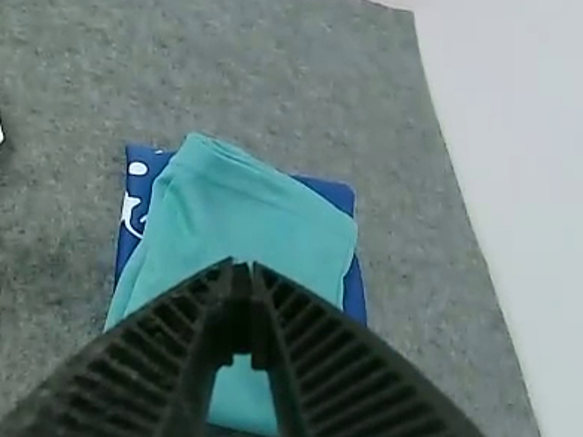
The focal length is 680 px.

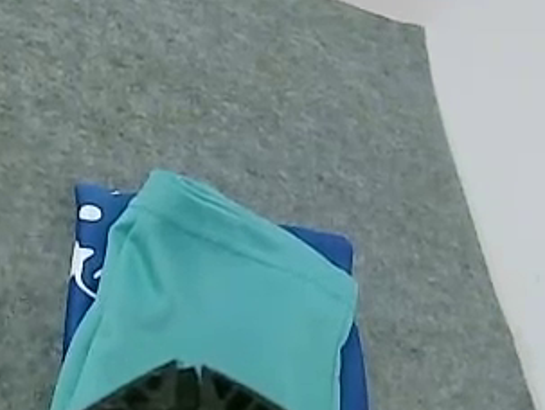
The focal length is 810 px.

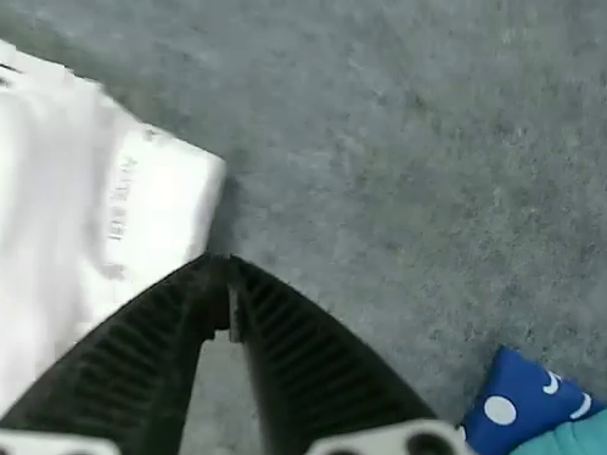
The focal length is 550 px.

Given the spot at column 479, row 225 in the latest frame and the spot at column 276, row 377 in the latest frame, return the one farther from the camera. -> The spot at column 479, row 225 in the latest frame
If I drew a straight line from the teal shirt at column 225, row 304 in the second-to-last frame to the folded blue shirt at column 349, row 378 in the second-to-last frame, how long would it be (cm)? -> 10.1 cm
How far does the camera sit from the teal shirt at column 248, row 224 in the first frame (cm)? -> 43.0 cm
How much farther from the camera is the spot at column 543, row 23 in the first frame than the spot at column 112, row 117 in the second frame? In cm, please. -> 11.0 cm
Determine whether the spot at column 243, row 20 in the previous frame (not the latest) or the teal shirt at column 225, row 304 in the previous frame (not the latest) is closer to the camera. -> The teal shirt at column 225, row 304 in the previous frame (not the latest)
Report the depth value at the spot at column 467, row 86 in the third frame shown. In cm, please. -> 20.7 cm
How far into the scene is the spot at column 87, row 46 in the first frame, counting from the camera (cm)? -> 47.5 cm
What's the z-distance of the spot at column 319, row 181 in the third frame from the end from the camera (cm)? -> 50.5 cm
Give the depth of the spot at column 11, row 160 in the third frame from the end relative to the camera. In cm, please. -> 40.6 cm
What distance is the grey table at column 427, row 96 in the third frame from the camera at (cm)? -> 20.4 cm
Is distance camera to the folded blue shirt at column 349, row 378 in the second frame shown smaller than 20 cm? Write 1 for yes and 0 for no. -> 0
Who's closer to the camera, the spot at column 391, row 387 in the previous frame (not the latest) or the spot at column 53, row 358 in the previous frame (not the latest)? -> The spot at column 53, row 358 in the previous frame (not the latest)
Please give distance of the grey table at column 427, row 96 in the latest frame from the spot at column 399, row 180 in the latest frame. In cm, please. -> 3.2 cm
